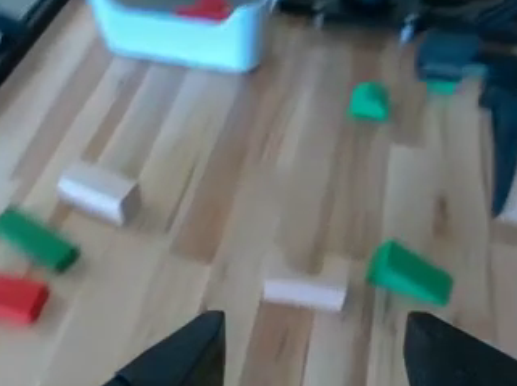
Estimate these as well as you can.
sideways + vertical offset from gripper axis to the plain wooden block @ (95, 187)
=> 16.0cm to the left / 4.5cm down.
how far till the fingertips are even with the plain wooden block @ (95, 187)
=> 32.6cm.
